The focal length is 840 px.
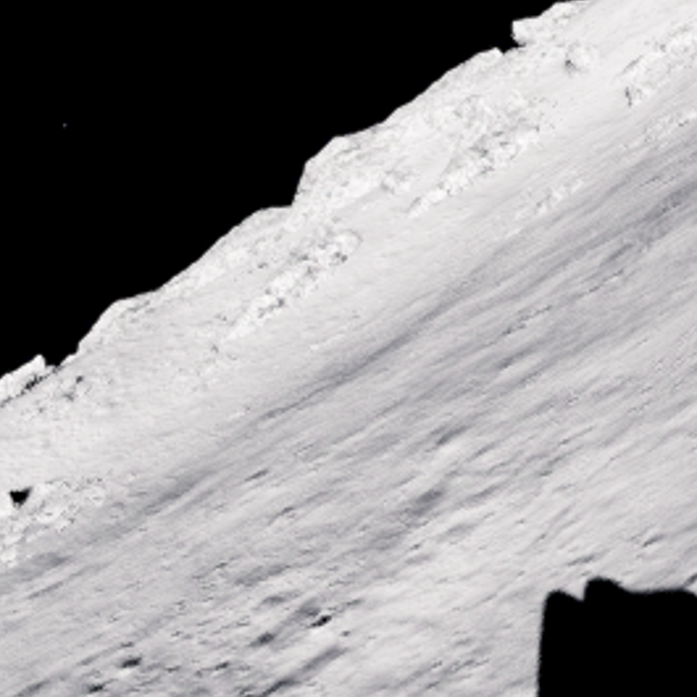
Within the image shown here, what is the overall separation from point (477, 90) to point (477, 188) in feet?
62.5

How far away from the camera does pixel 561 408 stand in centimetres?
2146

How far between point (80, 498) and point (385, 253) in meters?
25.4

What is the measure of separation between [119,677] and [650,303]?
56.7 feet

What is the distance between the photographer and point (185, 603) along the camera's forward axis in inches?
977

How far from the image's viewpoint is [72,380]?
197 ft

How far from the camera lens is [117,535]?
121ft

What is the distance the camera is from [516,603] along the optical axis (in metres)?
15.9

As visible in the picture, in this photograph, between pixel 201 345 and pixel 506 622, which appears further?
pixel 201 345

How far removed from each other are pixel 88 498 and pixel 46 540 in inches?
128

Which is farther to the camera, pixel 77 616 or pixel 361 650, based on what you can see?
pixel 77 616

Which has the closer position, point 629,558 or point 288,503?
point 629,558

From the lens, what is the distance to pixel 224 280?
69475mm

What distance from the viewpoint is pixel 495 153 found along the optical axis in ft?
197

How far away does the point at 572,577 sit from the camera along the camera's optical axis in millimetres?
15453

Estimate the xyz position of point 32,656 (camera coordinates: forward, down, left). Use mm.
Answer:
(27833, 9375, 9733)

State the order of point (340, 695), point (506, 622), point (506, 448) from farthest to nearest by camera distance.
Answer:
point (506, 448)
point (340, 695)
point (506, 622)

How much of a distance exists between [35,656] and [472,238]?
113ft

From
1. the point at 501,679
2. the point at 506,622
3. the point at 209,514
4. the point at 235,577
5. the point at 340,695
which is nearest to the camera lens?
the point at 501,679

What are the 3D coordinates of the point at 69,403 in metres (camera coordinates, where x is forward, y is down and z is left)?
(57.21, 3.33, 18.28)

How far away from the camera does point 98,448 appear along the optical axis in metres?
50.4

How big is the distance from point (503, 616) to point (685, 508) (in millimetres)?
3802

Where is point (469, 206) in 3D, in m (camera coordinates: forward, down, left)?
(57.29, -10.03, -8.45)
